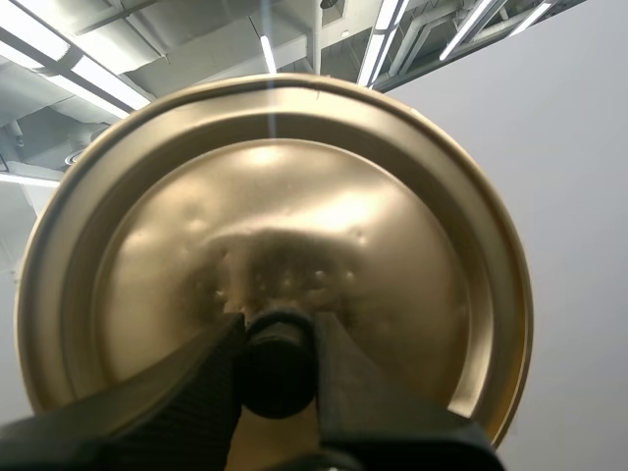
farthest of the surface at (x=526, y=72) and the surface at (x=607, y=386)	The surface at (x=526, y=72)
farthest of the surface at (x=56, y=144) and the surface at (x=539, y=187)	The surface at (x=56, y=144)
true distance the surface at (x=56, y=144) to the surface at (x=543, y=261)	3797 mm
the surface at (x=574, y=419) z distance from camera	475 mm
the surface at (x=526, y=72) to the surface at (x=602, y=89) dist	105 mm
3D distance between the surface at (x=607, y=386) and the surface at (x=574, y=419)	62 mm
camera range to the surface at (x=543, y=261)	527 mm
